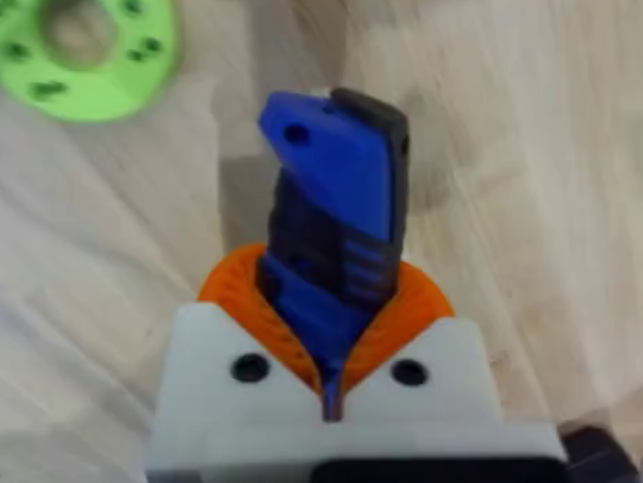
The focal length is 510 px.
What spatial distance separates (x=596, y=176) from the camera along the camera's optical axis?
350 mm

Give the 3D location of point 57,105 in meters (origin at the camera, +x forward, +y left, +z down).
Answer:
(0.246, 0.128, -0.066)

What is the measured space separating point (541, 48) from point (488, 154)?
67 mm

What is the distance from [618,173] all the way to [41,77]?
0.36m

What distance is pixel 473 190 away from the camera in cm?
33.7

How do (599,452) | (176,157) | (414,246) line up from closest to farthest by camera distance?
1. (176,157)
2. (414,246)
3. (599,452)

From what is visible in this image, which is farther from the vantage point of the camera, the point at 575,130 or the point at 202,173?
the point at 575,130

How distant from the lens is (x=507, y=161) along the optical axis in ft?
1.09

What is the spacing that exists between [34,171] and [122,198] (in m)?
0.05

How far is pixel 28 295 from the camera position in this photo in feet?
1.04

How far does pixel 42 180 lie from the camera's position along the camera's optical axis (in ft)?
0.93

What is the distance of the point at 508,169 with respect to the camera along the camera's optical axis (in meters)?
0.33

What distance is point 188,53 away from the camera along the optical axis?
265 millimetres

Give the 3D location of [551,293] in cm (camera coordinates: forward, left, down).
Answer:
(39.7, -17.8, 4.1)

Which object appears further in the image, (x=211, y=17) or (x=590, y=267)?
(x=590, y=267)

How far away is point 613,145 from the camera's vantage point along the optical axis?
340mm

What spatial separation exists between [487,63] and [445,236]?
0.12 m

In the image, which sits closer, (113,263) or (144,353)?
(113,263)

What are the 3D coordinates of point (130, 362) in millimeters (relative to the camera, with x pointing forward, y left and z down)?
(357, 134, 85)

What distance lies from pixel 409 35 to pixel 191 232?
0.17 metres

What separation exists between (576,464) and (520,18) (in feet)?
1.28

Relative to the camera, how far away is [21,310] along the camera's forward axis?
321 mm

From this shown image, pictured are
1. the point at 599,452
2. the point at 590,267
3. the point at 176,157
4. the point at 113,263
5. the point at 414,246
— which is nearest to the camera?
the point at 176,157
